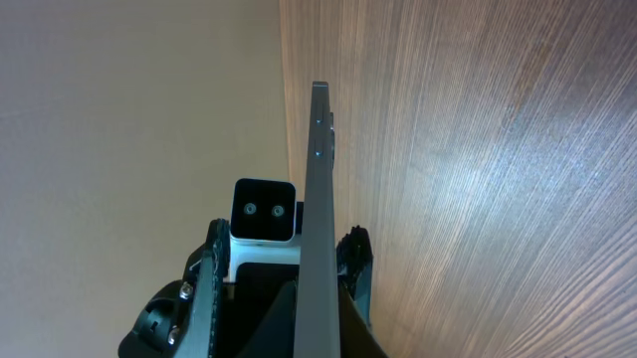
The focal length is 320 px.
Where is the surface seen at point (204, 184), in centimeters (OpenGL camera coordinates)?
(-20.1, -1.2, -58.6)

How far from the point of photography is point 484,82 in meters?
0.338

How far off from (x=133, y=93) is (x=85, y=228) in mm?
212

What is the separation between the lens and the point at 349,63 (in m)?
0.467

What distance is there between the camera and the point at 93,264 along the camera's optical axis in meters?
0.503

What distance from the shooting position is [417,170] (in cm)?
45.8

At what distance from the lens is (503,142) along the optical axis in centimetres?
35.1

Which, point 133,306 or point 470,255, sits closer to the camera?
point 470,255

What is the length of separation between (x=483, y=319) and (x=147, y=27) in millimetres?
627

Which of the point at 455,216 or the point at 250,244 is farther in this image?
the point at 455,216

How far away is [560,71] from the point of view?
0.286m

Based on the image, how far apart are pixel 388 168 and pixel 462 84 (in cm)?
17.6

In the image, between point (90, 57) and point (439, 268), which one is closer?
point (90, 57)

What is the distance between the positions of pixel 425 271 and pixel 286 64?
434 mm

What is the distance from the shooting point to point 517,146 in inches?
13.45

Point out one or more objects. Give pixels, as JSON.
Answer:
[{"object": "phone", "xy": [318, 189]}]

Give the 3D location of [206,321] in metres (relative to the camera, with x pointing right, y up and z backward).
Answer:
(-0.043, -0.057, -0.127)

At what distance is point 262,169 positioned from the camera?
0.671 metres
